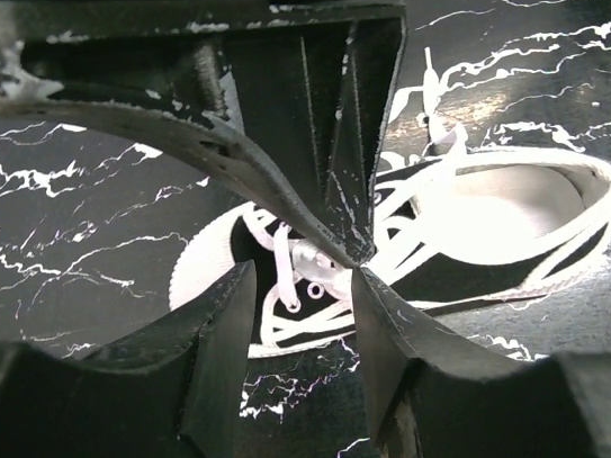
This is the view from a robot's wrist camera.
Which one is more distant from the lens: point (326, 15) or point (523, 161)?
Point (523, 161)

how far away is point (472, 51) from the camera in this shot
295 millimetres

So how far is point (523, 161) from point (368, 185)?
99 millimetres

